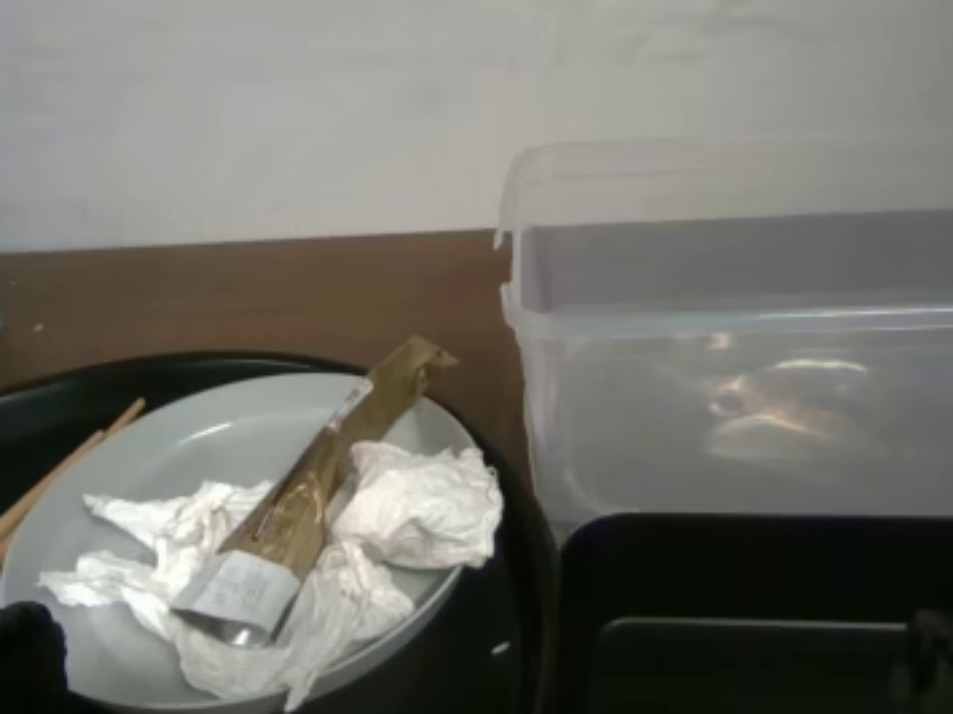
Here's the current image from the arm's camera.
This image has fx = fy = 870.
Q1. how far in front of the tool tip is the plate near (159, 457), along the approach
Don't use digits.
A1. twenty-six centimetres

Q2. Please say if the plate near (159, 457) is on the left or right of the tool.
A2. left

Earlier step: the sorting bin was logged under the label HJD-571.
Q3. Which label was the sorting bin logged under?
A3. The sorting bin was logged under HJD-571.

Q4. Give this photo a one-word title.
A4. Leftovers

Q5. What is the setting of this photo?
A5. The containers are by a plain whitish wall, with a brown surface visible behind them.

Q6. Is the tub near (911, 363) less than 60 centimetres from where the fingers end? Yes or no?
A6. yes

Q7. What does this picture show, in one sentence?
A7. A round grey plate holding crumpled white tissues and an opened brown and silver wrapper sits in a black container, next to a clear plastic bin and another black container.

